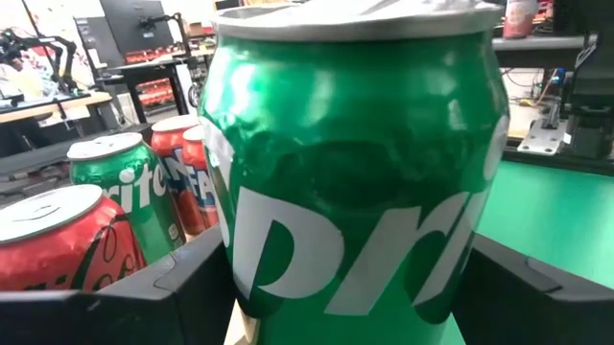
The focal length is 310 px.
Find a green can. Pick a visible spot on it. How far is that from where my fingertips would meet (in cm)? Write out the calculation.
Where the fingertips would meet: pixel (338, 229), depth ≈ 11.0 cm
Green can: pixel (355, 116), depth ≈ 4.9 cm
Forward = object depth − fingertip depth = 4.9 − 11.0 = -6.1 cm
Right of the fingertips ≈ -0.3 cm
Down from the fingertips ≈ -2.8 cm
Distance = √(forward² + right² + down²) = √((-6.1)² + (-0.3)² + (-2.8)²) = 6.7 cm
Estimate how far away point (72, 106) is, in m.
2.340
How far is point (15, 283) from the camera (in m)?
0.135
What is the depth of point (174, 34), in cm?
314.8
